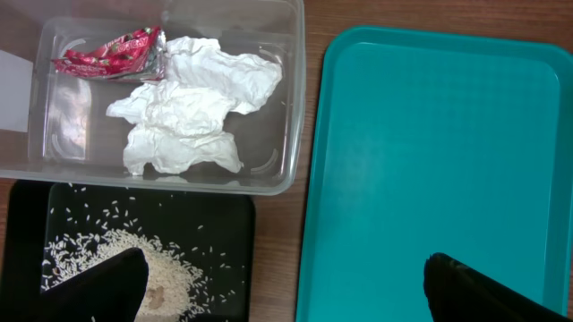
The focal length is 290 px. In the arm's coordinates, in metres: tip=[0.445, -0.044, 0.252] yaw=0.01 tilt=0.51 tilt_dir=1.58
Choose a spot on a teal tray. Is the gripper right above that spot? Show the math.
Teal tray: pixel (442, 173)
Going straight down, the gripper lands at: (285, 201)
Error right in the picture ≈ 0.189 m
Error up in the picture ≈ 0.035 m
Picture right, in the arm's axes = (cos(yaw), sin(yaw)) = (cos(0.01), sin(0.01)) = (1.000, 0.010)
Picture up, in the arm's axes = (-sin(yaw), cos(yaw)) = (-0.010, 1.000)
Move = error right × picture right + error up × picture up = 0.189 × (1.000, 0.010) + 0.035 × (-0.010, 1.000) = (0.189, 0.037) m
Target = tip + move = (0.445, -0.044) + (0.189, 0.037) = (0.634, -0.007) m
Length of the move = √(0.189² + 0.037²) = 0.193 m
Lined up (within 0.02 m)? 0.193 ≥ 0.02, so no
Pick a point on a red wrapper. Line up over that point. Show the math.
Red wrapper: pixel (126, 61)
Going straight down, the gripper lands at: (285, 201)
Error right in the picture ≈ -0.176 m
Error up in the picture ≈ 0.154 m
Picture right, in the arm's axes = (cos(yaw), sin(yaw)) = (cos(0.01), sin(0.01)) = (1.000, 0.010)
Picture up, in the arm's axes = (-sin(yaw), cos(yaw)) = (-0.010, 1.000)
Move = error right × picture right + error up × picture up = -0.176 × (1.000, 0.010) + 0.154 × (-0.010, 1.000) = (-0.178, 0.152) m
Target = tip + move = (0.445, -0.044) + (-0.178, 0.152) = (0.267, 0.108) m
Length of the move = √((-0.178)² + 0.152²) = 0.234 m
Lined up to begin with (within 0.02 m)? 0.234 ≥ 0.02, so no
